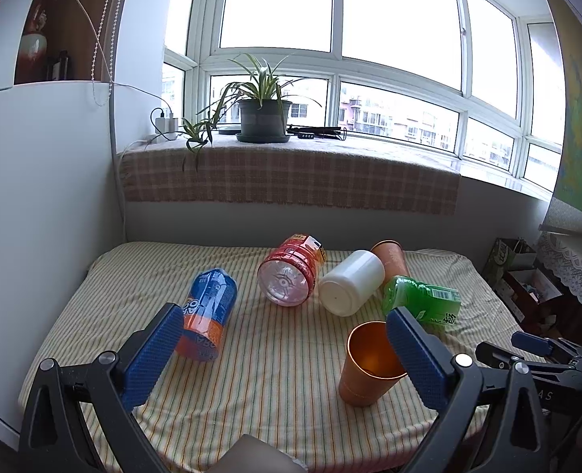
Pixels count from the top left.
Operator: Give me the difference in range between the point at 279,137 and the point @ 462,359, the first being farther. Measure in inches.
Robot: 21.3 inches
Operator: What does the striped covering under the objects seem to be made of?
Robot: Woven fabric
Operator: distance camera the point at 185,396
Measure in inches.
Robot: 8.4 inches
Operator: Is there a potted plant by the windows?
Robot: Yes, a leafy plant in a dark pot sits on the ledge by the windows.
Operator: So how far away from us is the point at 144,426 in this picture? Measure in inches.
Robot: 6.3 inches
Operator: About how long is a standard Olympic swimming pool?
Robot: 50 metres
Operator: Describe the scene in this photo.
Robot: Several bottles, cans and cups are spread over a striped cloth, most of them lying on their sides. Behind them is a ledge draped in checked fabric, below large windows with buildings visible outside. Dark gripper fingers with blue pads reach in from the lower left and right.
